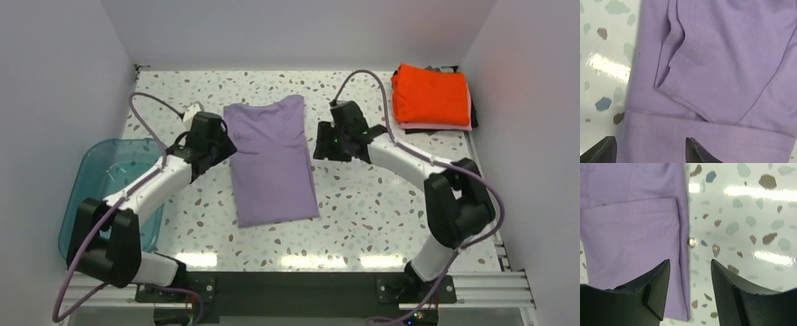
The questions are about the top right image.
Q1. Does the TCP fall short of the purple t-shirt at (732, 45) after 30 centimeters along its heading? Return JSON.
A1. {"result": false}

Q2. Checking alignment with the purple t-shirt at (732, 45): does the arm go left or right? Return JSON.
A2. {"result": "right"}

